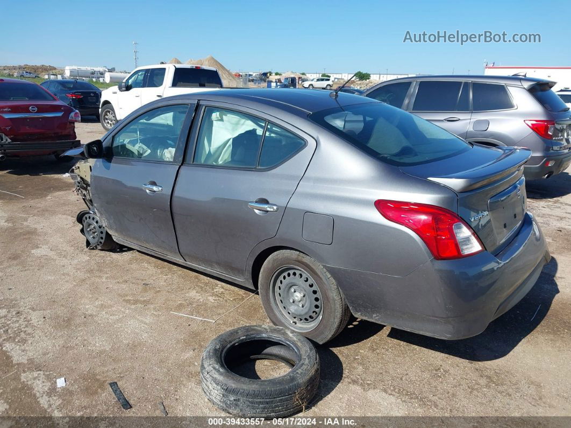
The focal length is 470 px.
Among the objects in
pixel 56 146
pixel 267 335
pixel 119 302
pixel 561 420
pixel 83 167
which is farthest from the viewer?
pixel 56 146

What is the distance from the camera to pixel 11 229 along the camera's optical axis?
578 centimetres

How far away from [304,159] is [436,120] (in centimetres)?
506

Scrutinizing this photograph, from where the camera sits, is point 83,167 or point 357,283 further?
point 83,167

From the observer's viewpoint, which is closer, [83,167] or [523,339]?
[523,339]

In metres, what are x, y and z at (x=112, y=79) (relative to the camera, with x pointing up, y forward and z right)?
(8.65, 30.06, -11.16)

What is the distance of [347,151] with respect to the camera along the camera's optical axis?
294 cm

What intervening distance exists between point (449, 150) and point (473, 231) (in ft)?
3.10

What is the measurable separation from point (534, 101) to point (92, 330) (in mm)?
6531

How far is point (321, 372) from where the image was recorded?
2979 mm

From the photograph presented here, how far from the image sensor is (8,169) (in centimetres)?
939

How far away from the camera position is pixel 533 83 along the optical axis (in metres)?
6.84

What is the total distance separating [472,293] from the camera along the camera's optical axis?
2607 millimetres

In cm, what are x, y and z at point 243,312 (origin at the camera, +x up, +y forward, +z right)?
(-79, 377, -34)

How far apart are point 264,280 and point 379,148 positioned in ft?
3.98

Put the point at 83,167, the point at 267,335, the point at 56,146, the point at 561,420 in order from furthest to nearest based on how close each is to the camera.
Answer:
1. the point at 56,146
2. the point at 83,167
3. the point at 267,335
4. the point at 561,420

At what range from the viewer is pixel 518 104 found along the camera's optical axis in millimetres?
6871

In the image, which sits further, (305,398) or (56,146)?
(56,146)

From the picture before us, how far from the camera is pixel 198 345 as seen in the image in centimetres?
329

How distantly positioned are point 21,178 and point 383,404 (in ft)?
27.0

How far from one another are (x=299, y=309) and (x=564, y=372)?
5.66 ft

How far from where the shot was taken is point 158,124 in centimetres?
411

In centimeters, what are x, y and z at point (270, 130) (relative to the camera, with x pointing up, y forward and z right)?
(59, 331, -10)
